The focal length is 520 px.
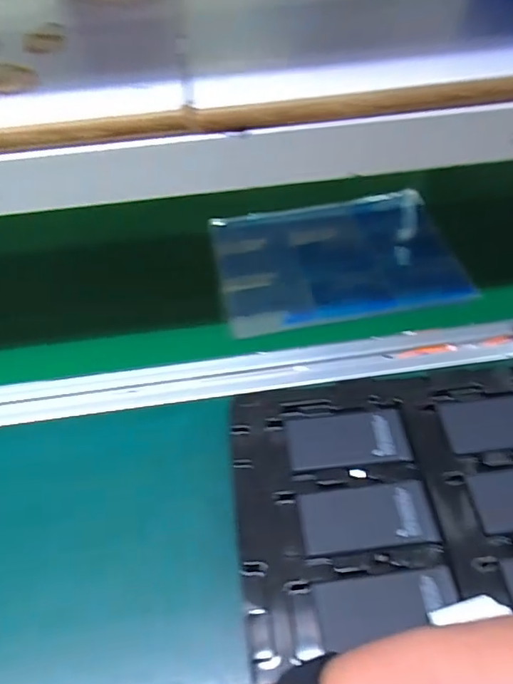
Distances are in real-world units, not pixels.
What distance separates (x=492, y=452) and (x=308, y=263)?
26.3cm

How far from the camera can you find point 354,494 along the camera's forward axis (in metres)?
0.37

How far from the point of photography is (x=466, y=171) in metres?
0.66

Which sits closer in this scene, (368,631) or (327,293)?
(368,631)

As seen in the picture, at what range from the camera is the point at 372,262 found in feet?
1.80

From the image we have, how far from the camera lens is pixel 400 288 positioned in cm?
52.1

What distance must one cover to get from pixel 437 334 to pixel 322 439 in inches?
6.59

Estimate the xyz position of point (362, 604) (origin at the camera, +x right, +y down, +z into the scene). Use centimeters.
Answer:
(6.5, 16.2, 32.3)

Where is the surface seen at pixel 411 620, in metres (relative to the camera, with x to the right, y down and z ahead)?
(0.093, 0.167, 0.314)

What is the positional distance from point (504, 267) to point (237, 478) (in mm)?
458

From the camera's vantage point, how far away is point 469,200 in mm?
670

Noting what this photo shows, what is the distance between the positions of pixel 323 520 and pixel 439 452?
0.10m

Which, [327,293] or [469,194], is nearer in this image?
[327,293]

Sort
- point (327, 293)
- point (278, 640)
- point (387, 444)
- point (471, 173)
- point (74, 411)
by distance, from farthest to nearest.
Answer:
1. point (471, 173)
2. point (327, 293)
3. point (74, 411)
4. point (387, 444)
5. point (278, 640)

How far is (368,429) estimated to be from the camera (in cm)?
39.5

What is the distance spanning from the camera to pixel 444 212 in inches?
27.45

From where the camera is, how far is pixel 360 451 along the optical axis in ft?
1.26

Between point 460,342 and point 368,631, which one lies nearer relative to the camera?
point 368,631

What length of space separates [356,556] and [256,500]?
0.08 meters

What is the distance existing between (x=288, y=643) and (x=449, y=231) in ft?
1.83

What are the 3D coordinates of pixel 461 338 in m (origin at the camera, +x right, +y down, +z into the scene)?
(0.187, -0.004, 0.479)

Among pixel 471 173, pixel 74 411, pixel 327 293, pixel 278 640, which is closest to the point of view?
pixel 278 640

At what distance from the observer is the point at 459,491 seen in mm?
361
